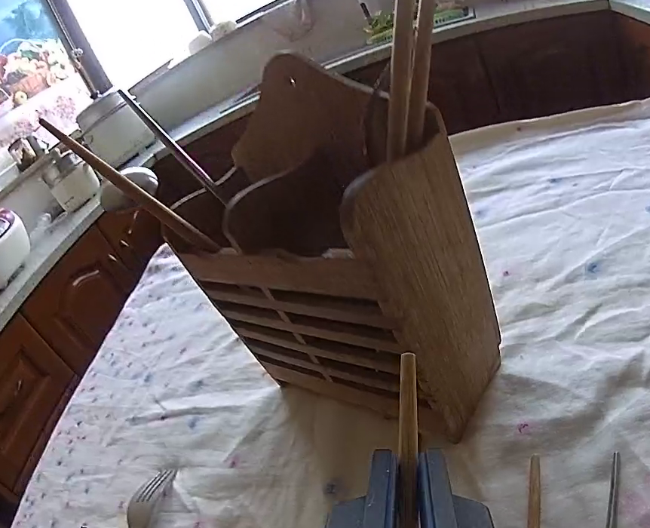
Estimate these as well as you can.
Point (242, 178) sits 0.276 meters from the camera.
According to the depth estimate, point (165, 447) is 0.311 meters from the camera.
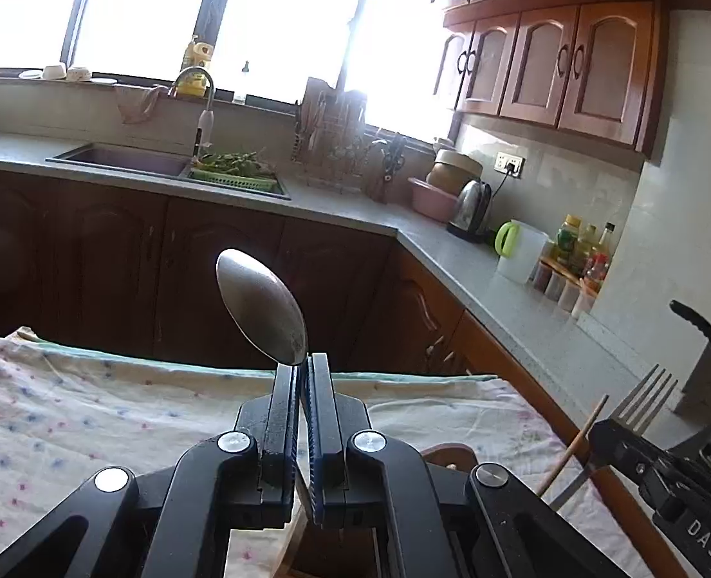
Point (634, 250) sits 0.779 meters from the camera.
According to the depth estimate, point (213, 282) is 1.184 meters from the camera.
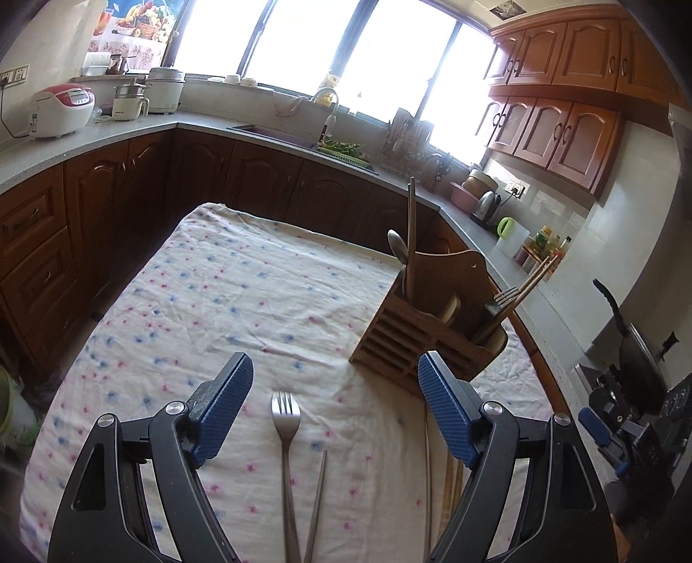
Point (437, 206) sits 1.241 meters from the camera.
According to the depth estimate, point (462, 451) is 0.065 meters from the camera.
